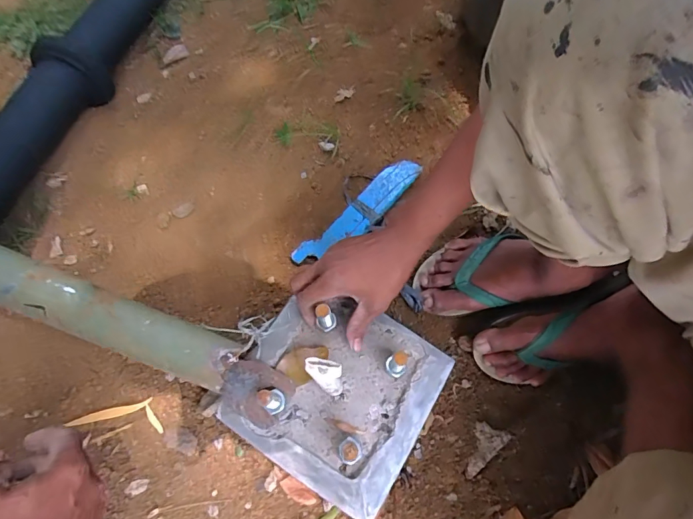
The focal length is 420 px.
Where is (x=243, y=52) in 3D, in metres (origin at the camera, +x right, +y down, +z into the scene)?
(-0.206, -0.420, 0.861)

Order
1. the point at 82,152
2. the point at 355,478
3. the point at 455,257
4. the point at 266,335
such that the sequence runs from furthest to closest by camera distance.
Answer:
the point at 82,152 → the point at 455,257 → the point at 266,335 → the point at 355,478

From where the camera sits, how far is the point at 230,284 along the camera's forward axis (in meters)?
0.64

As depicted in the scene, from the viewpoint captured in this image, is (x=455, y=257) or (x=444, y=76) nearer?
(x=455, y=257)

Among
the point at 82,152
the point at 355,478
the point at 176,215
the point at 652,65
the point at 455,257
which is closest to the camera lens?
the point at 652,65

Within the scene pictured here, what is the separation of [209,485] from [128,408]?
14.4 centimetres

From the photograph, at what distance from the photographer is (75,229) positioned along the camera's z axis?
0.70 metres

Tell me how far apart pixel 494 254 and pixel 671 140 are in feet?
1.22

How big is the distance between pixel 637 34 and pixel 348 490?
0.45 meters

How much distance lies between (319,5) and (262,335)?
0.77 meters

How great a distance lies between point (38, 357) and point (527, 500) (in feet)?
2.16

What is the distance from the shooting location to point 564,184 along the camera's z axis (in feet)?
0.85

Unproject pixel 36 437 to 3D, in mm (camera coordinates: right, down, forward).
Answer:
(-271, 156, 397)

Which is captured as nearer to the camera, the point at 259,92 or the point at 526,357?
the point at 526,357

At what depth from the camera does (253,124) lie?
75.4cm

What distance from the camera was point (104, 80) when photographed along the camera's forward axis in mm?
810

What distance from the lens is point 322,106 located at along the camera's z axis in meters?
0.75

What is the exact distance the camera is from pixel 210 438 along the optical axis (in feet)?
1.76

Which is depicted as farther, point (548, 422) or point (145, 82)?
point (145, 82)

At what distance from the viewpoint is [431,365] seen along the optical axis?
1.595 ft

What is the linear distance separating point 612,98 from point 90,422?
0.64 metres

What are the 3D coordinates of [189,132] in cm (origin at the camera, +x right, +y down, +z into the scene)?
(-27.8, -22.8, 77.0)

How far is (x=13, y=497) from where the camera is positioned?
0.32 meters
